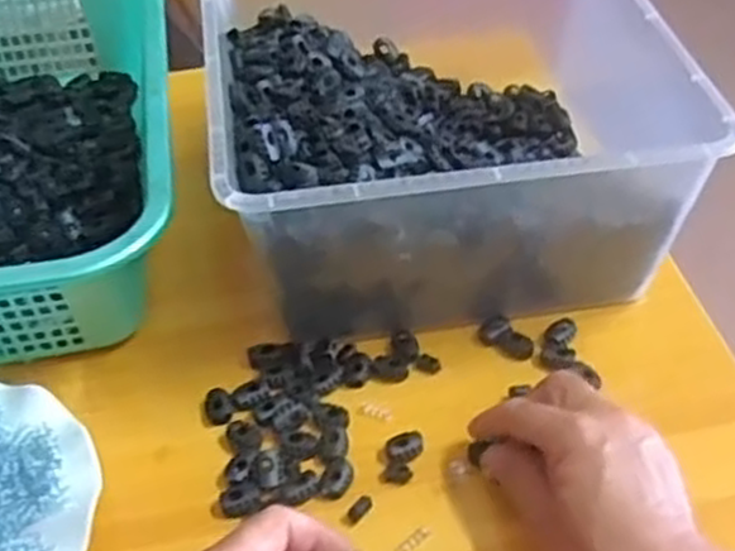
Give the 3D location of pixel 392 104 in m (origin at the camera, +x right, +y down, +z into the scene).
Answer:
(0.019, -0.123, 0.673)

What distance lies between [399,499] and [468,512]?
39 mm

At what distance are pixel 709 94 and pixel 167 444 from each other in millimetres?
380

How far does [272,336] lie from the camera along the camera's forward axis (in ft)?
1.940

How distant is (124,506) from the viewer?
0.527 meters

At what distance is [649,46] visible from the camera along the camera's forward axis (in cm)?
61.0

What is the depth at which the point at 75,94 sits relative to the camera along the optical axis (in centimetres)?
79.4

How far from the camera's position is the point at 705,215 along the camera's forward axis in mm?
1659

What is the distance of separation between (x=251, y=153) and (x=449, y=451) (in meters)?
0.206

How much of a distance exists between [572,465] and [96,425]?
0.285m

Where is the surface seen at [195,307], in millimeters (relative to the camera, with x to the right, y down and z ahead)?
(-111, 21, 612)

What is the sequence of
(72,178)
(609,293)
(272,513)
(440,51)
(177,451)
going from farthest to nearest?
(440,51)
(72,178)
(609,293)
(177,451)
(272,513)

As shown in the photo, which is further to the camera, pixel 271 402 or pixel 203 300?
pixel 203 300

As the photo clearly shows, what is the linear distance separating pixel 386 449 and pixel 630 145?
0.976ft

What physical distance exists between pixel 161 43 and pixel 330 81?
5.04 inches

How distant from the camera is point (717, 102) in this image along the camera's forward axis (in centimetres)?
53.0

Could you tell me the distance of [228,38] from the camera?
657mm

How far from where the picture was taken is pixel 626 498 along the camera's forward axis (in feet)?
1.419

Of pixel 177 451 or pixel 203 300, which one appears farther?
pixel 203 300

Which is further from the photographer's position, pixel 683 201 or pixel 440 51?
pixel 440 51

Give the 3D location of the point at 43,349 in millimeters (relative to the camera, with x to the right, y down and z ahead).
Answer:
(-199, 46, 587)

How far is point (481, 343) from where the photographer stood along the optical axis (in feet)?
1.942

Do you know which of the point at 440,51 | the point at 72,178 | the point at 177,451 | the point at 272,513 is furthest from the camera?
the point at 440,51
